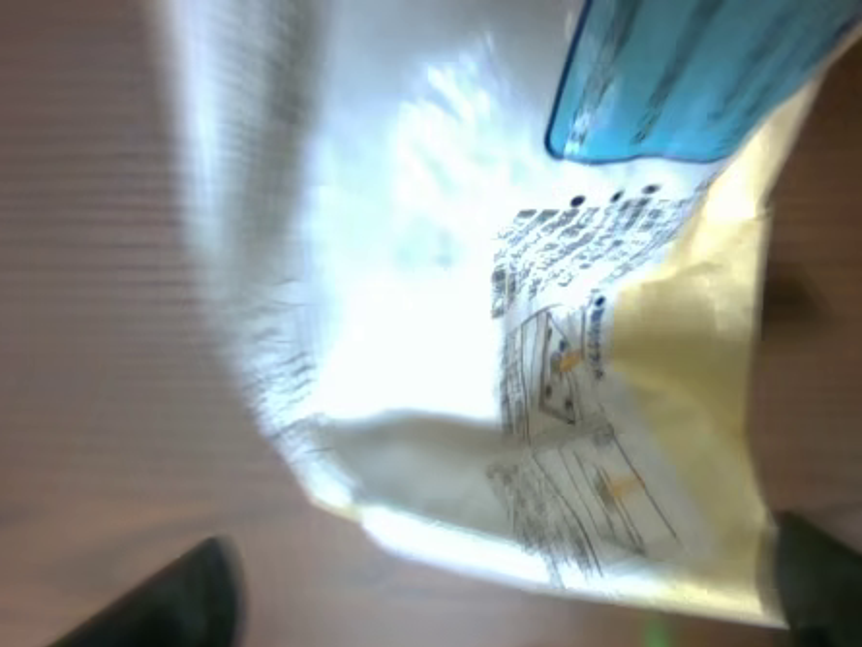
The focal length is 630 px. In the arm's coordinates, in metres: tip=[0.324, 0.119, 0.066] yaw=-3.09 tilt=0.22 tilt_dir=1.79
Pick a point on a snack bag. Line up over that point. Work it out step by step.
Snack bag: pixel (479, 167)
Going straight down, the gripper lands at: (474, 305)
Error right in the image ≈ 0.001 m
Error up in the image ≈ 0.035 m
Image right, in the arm's axes = (cos(yaw), sin(yaw)) = (cos(-3.09), sin(-3.09)) = (-0.999, -0.052)
Image up, in the arm's axes = (-sin(yaw), cos(yaw)) = (0.052, -0.999)
Move = error right · image right + error up · image up = 0.001 · (-0.999, -0.052) + 0.035 · (0.052, -0.999) = (0.001, -0.035) m
Goal = tip + move = (0.324, 0.119) + (0.001, -0.035) = (0.325, 0.084) m
Length of the move = √(0.001² + (-0.035)²) = 0.035 m
Lined up before the move (within 0.02 m)? 0.035 ≥ 0.02, so no
